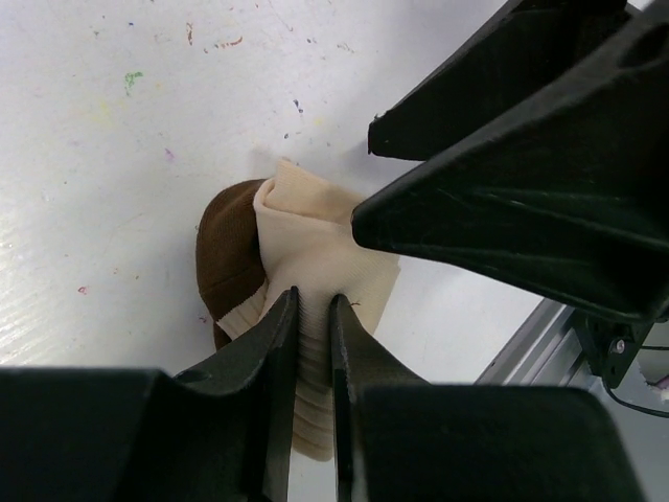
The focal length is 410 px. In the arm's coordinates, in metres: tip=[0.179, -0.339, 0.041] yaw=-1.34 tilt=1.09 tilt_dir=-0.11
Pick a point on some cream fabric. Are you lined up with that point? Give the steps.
Cream fabric: at (309, 251)
Where the gripper would land, going straight down: (316, 302)
Error right in the image ≈ -0.006 m
Error up in the image ≈ 0.017 m
Image right, in the arm's axes = (cos(yaw), sin(yaw)) = (cos(-1.34), sin(-1.34)) = (0.229, -0.973)
Image up, in the arm's axes = (-sin(yaw), cos(yaw)) = (0.973, 0.229)
Move = error right × image right + error up × image up = -0.006 × (0.229, -0.973) + 0.017 × (0.973, 0.229) = (0.015, 0.010) m
Goal = tip + move = (0.179, -0.339) + (0.015, 0.010) = (0.194, -0.329) m
Distance to move = √(0.015² + 0.010²) = 0.018 m
Lined up (within 0.02 m)? 0.018 < 0.02, so yes
